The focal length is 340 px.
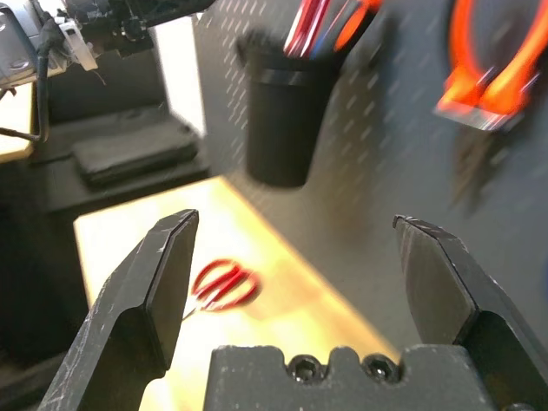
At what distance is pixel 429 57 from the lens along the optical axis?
252mm

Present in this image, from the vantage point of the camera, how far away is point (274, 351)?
2.49 inches

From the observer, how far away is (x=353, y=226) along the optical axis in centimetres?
38.8

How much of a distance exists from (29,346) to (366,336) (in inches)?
38.53

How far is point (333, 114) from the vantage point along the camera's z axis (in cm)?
36.4

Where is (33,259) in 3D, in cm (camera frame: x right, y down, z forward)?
(-59.4, 13.4, 83.5)

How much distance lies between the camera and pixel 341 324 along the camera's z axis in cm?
42.2

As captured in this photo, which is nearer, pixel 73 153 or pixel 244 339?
pixel 244 339

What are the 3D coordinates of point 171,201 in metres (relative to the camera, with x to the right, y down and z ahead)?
(-0.198, -0.008, 0.662)

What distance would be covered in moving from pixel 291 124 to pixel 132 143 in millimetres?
858

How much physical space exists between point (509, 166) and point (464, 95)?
0.192 ft

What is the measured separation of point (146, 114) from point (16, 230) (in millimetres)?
733

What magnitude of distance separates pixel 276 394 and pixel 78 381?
37mm

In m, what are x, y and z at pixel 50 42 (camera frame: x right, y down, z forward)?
(-0.165, -0.121, 0.250)

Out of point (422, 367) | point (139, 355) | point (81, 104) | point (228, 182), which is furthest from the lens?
point (81, 104)

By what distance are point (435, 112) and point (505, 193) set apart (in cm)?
7.6

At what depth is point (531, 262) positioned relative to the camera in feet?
0.745

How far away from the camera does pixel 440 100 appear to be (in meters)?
0.253

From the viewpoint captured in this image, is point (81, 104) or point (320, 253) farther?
point (81, 104)

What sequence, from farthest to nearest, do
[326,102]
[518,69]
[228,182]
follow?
[228,182], [326,102], [518,69]

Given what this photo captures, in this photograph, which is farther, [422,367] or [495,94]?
[495,94]

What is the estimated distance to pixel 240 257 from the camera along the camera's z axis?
0.532 m

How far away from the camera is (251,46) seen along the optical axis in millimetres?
264
